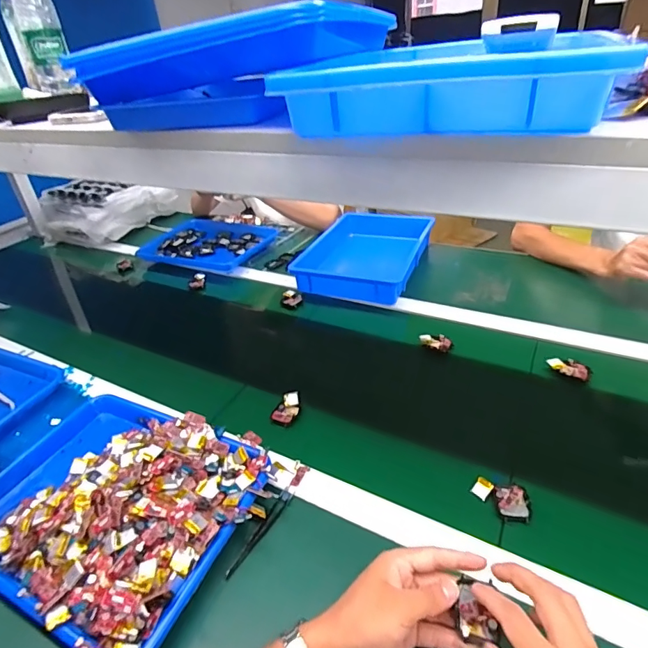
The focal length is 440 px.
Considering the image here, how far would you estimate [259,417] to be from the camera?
64.4cm

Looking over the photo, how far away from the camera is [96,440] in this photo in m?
0.662

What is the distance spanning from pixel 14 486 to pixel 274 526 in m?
0.351

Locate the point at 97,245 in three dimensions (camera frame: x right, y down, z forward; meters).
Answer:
(-0.633, -0.222, 1.204)

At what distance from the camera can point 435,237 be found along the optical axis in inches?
96.61

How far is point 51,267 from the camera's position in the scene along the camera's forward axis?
4.434 feet

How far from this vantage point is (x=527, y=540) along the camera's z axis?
486 millimetres

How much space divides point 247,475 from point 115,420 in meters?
0.289

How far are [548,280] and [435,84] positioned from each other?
34.55 inches

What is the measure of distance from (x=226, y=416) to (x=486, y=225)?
209.8 cm

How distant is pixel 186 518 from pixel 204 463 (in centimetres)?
7.9

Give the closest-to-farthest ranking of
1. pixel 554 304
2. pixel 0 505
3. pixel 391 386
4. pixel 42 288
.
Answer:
pixel 0 505
pixel 391 386
pixel 554 304
pixel 42 288

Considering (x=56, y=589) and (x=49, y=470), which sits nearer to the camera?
(x=56, y=589)

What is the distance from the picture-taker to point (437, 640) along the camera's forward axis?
38.7 centimetres

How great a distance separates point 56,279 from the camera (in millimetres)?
1382

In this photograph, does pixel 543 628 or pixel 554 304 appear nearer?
pixel 543 628

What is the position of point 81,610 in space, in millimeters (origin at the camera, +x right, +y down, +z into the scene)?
(-226, 266, 425)

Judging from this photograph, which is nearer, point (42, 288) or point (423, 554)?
point (423, 554)

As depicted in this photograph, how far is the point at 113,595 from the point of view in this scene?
1.321 ft

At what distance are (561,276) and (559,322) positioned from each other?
11.4 centimetres

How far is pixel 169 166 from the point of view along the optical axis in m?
0.409

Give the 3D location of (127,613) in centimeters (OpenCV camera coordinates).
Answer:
(-17.7, 25.9, 41.0)

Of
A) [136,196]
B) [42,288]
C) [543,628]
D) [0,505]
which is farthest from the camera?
[42,288]
